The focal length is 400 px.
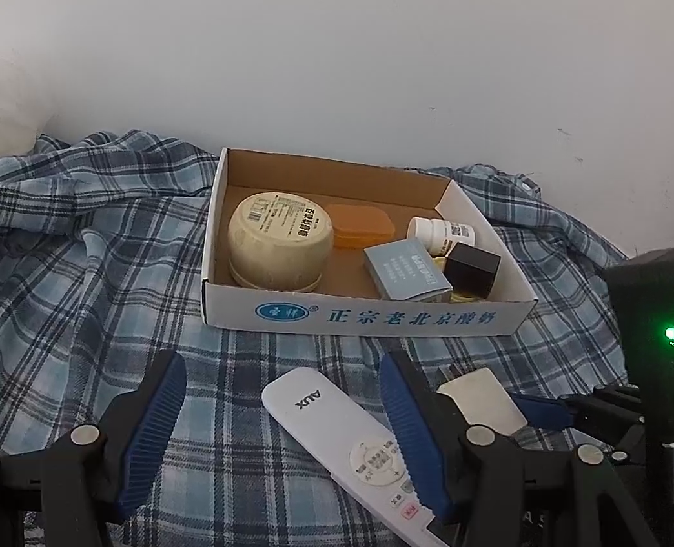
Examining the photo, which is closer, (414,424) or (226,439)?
(414,424)

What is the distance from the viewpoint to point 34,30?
0.840 ft

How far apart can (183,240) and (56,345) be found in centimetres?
13.2

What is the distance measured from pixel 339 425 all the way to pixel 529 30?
0.506 metres

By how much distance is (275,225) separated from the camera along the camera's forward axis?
251 mm

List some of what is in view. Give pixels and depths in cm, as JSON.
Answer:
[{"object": "orange case", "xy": [357, 225], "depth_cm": 33.0}, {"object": "cream tub", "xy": [281, 238], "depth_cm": 24.3}, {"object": "black cube", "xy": [472, 270], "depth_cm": 29.1}, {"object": "white bottle", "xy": [442, 229], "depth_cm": 33.9}, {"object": "grey-blue box", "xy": [406, 270], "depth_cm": 28.9}, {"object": "remote", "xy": [348, 437], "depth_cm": 18.8}]

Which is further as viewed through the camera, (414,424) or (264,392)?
(264,392)

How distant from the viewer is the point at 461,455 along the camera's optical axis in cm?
7.4

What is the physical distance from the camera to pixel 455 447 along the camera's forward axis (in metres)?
0.075

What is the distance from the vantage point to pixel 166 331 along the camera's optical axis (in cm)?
22.9

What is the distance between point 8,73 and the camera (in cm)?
23.5

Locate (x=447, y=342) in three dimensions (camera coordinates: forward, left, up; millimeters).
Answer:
(280, -82, -50)

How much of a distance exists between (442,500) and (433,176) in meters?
0.370

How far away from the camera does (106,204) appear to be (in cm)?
27.7

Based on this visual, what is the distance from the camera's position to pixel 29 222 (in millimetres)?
223

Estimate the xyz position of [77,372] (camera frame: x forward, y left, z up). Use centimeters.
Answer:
(17.2, 13.4, -5.5)

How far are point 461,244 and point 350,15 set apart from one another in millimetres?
260

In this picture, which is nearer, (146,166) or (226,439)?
(226,439)
